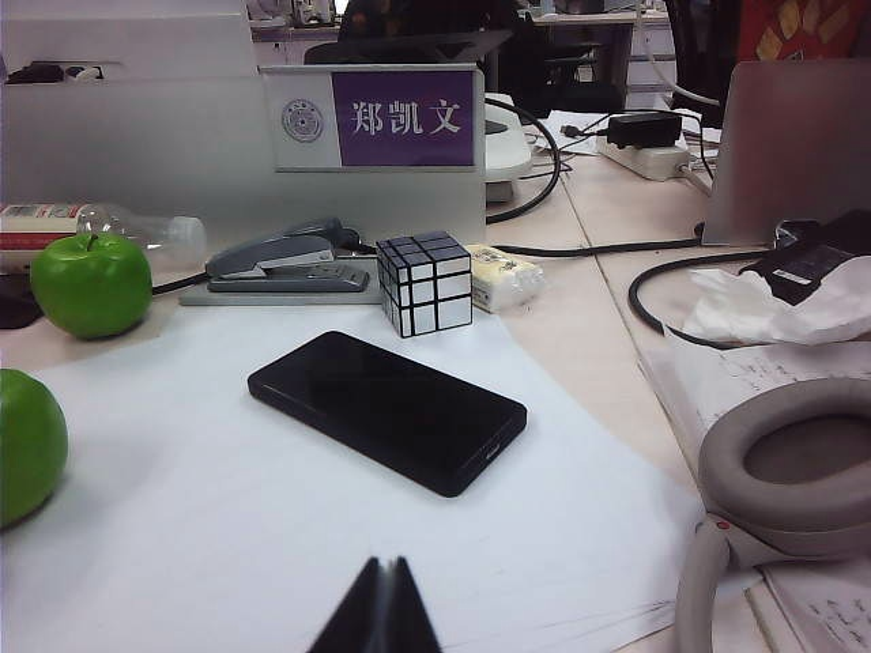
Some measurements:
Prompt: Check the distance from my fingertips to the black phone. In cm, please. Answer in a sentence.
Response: The black phone is 27.2 centimetres away.

